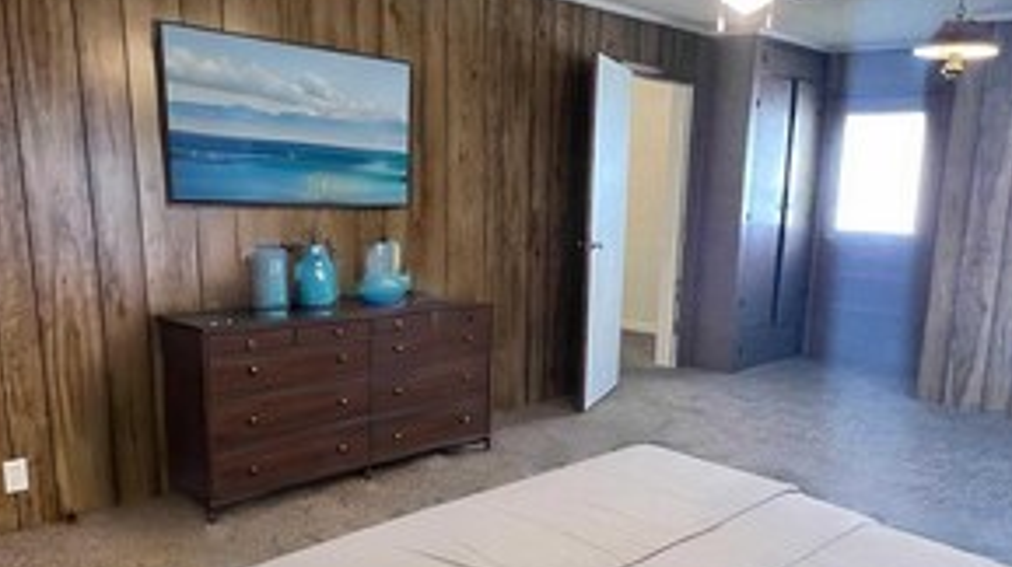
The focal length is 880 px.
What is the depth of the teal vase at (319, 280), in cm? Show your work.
Edge pixels: (314, 239), (318, 312)
Real span ≈ 32.9 cm
Span in pixels = √((318 − 314)² + (312 − 239)²) = 73 px
Distance = focal length × real span / span in pixels = 880 × 32.9 / 73 = 396.6 cm
